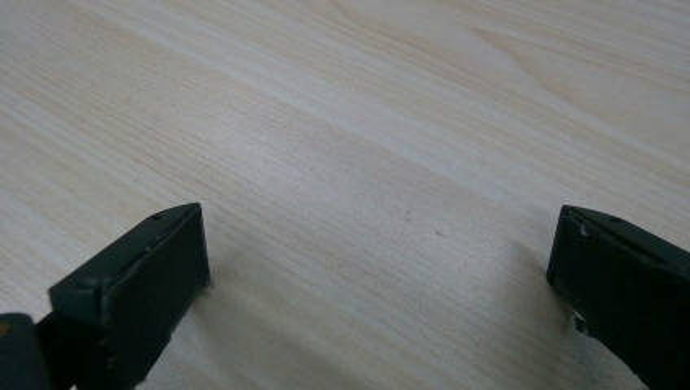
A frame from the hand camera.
(1) If you stretched a string from the surface at (493, 122) straight to the surface at (157, 41), how long would it be in millimetres?
Solution: 133 mm
(2) Which is more close to camera, the surface at (469, 350) or the surface at (111, 116)?
Solution: The surface at (469, 350)
(3) Camera-to-surface at (104, 82) range in millimetres?
Solution: 130 mm
(4) does the surface at (157, 41) exceed 79 mm in distance from the camera
(yes/no)
Solution: Yes
(5) Where along the depth axis is the surface at (122, 130), counting from the camera in millimetres?
Solution: 120 mm
